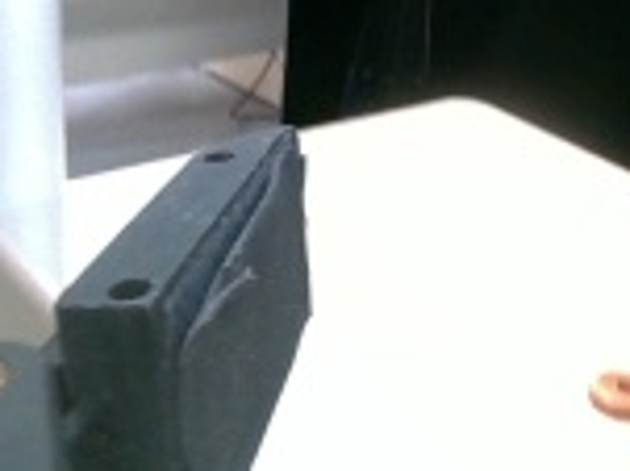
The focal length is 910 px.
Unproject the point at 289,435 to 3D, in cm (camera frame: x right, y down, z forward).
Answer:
(-0.7, 7.5, 36.2)

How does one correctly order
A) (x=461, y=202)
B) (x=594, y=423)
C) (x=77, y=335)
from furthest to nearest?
(x=461, y=202), (x=594, y=423), (x=77, y=335)

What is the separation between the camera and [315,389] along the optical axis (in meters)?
0.384

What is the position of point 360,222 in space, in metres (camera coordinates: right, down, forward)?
(0.027, -0.007, 0.506)

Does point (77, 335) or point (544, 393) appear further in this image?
point (544, 393)

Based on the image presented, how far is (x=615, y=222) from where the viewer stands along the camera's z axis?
0.525 meters

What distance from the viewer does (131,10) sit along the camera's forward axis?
64.79 inches

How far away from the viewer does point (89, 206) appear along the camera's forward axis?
1.642ft

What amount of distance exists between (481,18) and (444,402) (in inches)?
47.43

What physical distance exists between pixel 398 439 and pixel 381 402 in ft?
0.073

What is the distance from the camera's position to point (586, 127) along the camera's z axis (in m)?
1.380

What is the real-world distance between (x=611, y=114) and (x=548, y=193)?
859 millimetres

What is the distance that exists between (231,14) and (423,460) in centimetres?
152.9

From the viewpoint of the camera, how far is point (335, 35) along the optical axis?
4.830 ft

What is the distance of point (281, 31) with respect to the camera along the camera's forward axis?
186.4cm

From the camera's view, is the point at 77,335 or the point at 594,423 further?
the point at 594,423

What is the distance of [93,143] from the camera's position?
1.854 meters

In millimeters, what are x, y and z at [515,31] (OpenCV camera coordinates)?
(326, -334, 1434)

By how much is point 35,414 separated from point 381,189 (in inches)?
18.85

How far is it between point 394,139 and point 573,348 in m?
0.230

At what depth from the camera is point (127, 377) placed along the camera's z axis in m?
0.074

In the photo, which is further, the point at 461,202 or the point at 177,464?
the point at 461,202

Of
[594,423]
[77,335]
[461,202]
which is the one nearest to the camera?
[77,335]
